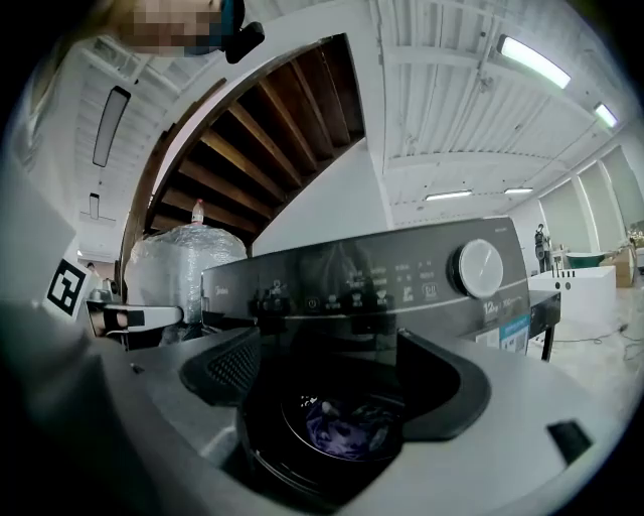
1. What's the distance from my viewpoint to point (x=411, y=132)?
Estimated at 1599 mm.
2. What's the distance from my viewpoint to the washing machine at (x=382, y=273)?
Estimated at 164 mm.
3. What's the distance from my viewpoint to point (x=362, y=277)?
Estimated at 169 mm.
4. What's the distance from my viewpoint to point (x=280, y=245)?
Estimated at 1835 mm.
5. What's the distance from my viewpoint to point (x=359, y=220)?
Estimated at 1636 mm.
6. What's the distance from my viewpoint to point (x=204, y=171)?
Estimated at 946 mm.
